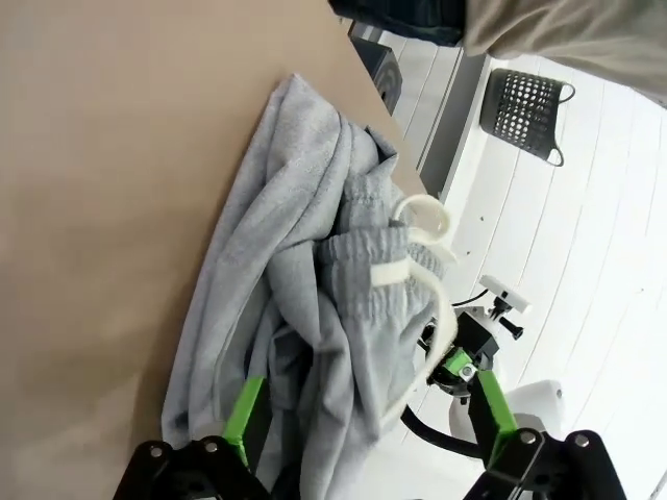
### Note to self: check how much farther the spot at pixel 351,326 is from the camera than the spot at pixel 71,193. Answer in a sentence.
The front-to-back separation from the spot at pixel 71,193 back to the spot at pixel 351,326 is 8.0 cm.

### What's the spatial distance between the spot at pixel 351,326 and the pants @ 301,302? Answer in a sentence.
The direct distance between the spot at pixel 351,326 and the pants @ 301,302 works out to 2.5 cm.

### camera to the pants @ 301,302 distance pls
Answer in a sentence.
From where the picture was taken, the pants @ 301,302 is about 15.5 cm away.

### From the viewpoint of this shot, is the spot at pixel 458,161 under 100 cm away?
Yes.

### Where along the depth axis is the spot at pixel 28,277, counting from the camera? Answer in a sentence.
Looking through the camera, the spot at pixel 28,277 is about 7.6 cm away.

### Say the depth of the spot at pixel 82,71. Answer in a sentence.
Looking through the camera, the spot at pixel 82,71 is about 7.0 cm away.

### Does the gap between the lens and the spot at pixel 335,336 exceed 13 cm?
Yes.

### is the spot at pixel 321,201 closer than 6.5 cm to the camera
No.

